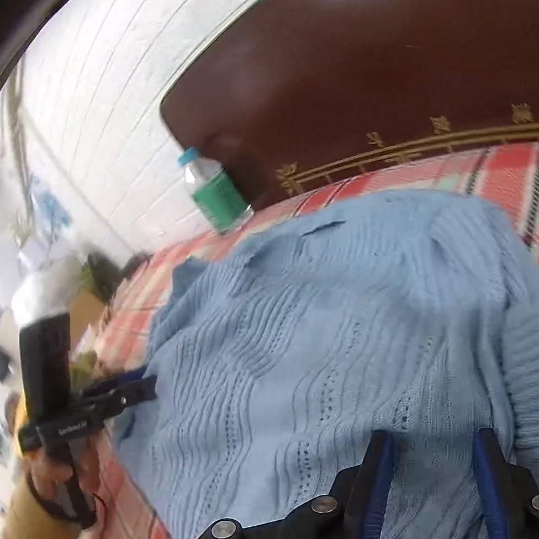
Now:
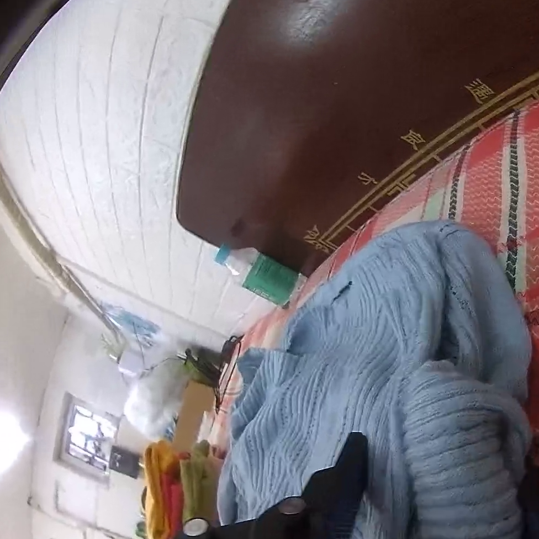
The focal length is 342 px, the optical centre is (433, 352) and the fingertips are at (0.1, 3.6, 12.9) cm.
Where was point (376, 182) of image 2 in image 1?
[381, 146]
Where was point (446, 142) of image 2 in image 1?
[465, 139]
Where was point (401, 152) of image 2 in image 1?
[419, 129]
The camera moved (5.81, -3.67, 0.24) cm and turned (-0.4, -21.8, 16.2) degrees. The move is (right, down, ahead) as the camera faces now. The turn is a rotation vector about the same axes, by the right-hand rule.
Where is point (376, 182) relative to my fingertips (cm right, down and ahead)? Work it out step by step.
In image 1: (381, 146)
Lens distortion: too large to triangulate
Depth: about 29.3 cm
Right of the camera: about -5.4 cm
Down from the camera: about -16.2 cm
From the fingertips = (right, down, depth) - fingertips = (-5.4, -16.2, 29.3) - (0.1, 3.6, 12.9) = (-5.5, -19.8, 16.4) cm
Between the fingers? no
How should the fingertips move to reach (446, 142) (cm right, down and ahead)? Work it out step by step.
In image 1: (465, 139)
Lens distortion: too large to triangulate
Depth: about 23.5 cm
Right of the camera: about 1.1 cm
Down from the camera: about -16.9 cm
From the fingertips = (right, down, depth) - fingertips = (1.1, -16.9, 23.5) - (0.1, 3.6, 12.9) = (1.0, -20.5, 10.6) cm
Between the fingers? no
